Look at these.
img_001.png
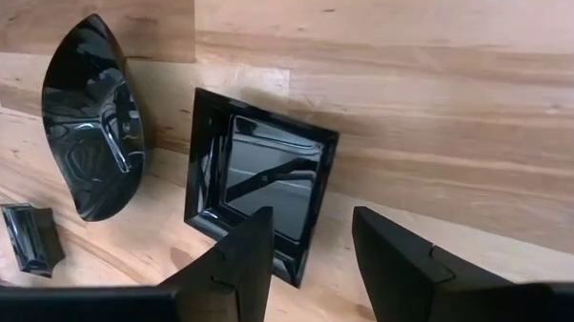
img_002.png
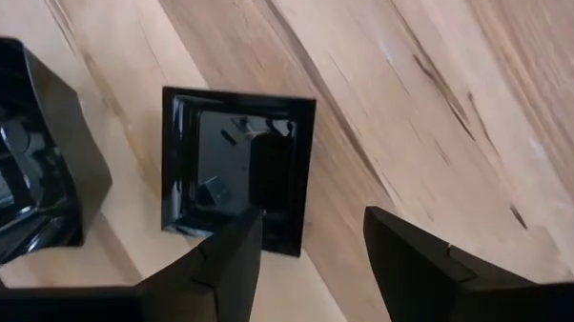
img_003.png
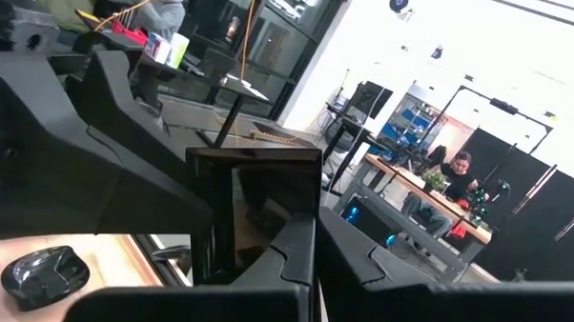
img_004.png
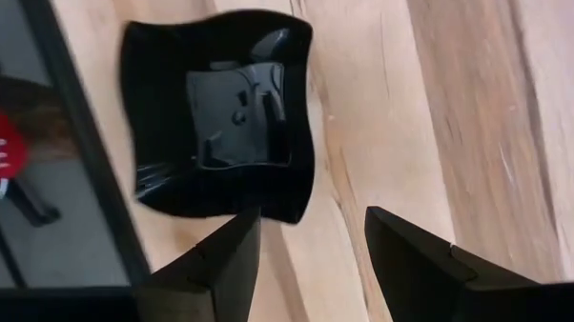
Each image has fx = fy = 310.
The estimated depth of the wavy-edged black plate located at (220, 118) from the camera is 5.5 in.
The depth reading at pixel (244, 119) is 5.4 in.
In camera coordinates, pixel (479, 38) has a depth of 5.4 in.
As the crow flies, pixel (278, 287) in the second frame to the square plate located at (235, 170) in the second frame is 2.4 in.
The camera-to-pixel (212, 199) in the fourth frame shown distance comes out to 5.7 in.
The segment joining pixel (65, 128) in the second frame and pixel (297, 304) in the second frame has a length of 5.0 in.
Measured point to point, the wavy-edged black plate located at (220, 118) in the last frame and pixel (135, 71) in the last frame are 1.7 in apart.
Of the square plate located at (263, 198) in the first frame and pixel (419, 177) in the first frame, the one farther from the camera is the square plate located at (263, 198) in the first frame.
